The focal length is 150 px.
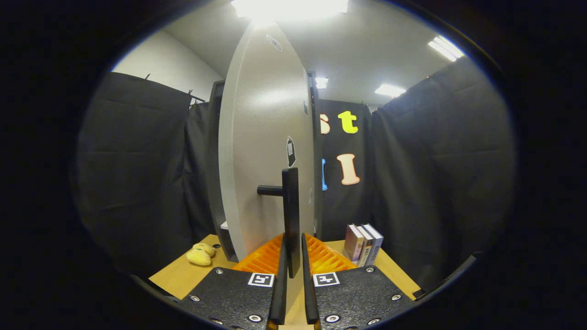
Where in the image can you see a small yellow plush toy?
(200, 255)

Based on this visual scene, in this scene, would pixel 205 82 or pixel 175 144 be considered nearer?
pixel 175 144

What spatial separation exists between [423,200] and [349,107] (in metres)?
1.255

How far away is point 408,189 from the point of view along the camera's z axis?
833mm

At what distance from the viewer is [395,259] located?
734mm

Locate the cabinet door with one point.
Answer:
(261,151)

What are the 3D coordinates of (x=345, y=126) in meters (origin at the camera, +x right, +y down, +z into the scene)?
(0.465, -0.498, 1.364)

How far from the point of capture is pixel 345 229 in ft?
3.792

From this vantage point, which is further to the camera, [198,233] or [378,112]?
[378,112]

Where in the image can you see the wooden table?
[183, 275]

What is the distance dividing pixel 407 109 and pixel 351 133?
0.639 metres

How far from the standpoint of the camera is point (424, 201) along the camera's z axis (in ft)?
2.179

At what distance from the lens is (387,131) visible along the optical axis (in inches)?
43.71

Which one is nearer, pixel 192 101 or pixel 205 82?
pixel 192 101

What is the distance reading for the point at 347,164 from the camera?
127.7cm

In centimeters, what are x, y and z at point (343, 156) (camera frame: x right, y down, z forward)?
(41.2, -15.3, 129.3)

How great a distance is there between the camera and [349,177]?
4.093 ft

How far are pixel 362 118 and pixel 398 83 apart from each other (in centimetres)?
212.0

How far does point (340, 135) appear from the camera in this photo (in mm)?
1336

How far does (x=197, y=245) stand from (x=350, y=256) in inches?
31.85
